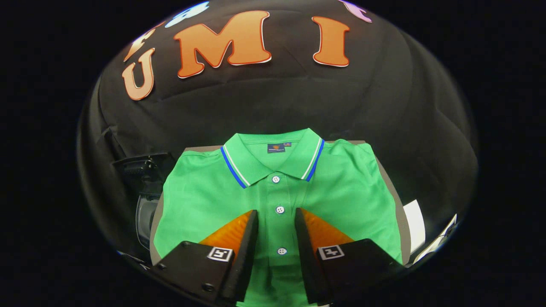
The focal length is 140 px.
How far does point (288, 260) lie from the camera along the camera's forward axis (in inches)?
4.38

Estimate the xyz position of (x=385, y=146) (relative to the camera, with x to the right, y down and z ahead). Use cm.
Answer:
(77.8, -10.1, 77.4)

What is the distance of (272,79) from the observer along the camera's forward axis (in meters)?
0.458

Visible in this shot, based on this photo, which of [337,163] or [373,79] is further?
[373,79]

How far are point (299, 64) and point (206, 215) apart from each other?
1.934ft

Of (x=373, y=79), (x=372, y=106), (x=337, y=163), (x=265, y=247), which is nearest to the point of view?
(x=265, y=247)

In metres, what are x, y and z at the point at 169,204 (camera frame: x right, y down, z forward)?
(-0.171, 0.082, 0.163)

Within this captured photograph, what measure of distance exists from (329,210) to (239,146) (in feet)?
0.655

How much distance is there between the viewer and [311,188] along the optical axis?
18.6cm

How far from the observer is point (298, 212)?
0.141m

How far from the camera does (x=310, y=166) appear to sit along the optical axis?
0.209 metres

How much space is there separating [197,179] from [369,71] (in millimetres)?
772

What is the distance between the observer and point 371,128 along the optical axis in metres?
0.664

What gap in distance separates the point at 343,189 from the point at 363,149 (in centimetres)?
11.5

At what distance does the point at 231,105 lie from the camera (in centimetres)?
53.4

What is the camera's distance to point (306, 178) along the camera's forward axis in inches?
7.74

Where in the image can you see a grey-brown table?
(402, 218)

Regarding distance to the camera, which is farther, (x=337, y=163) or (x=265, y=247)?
(x=337, y=163)

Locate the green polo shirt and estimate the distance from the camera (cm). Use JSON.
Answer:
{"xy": [341, 192], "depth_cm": 17.6}
